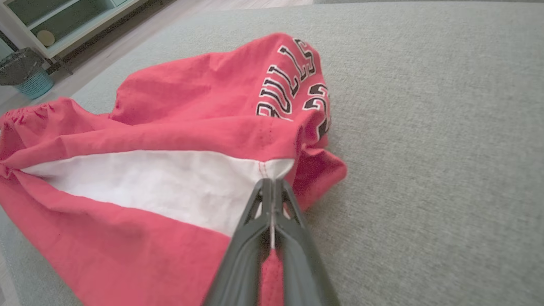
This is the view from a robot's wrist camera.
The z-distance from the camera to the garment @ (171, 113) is 227mm.
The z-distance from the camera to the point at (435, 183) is 131mm.
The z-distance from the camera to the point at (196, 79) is 226mm.
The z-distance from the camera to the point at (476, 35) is 202mm.
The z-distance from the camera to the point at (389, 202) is 131mm.
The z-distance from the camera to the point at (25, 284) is 176mm.
